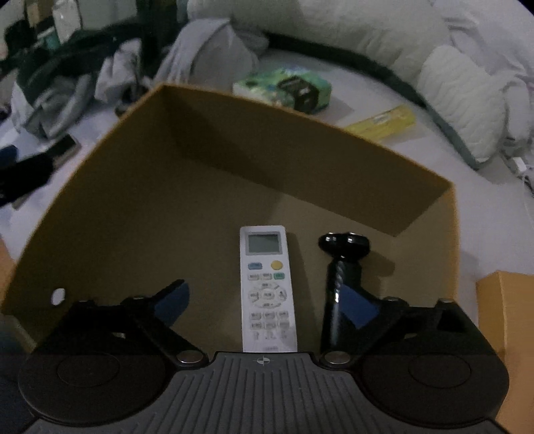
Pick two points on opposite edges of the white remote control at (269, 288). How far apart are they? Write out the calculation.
True size ~ 4.5 cm
Edges: (241, 289), (291, 288)
Size in the image = sqrt((291 - 241)**2 + (289 - 288)**2) = 50 px
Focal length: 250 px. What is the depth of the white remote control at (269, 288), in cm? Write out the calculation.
Distance from the camera = focal length * true size / size in the image = 250 * 4.5 / 50 = 22.5 cm
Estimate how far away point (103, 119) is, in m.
0.347
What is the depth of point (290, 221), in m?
0.271
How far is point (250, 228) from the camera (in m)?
0.252
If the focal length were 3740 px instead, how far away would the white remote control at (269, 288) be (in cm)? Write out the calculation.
Distance from the camera = focal length * true size / size in the image = 3740 * 4.5 / 50 = 336.6 cm
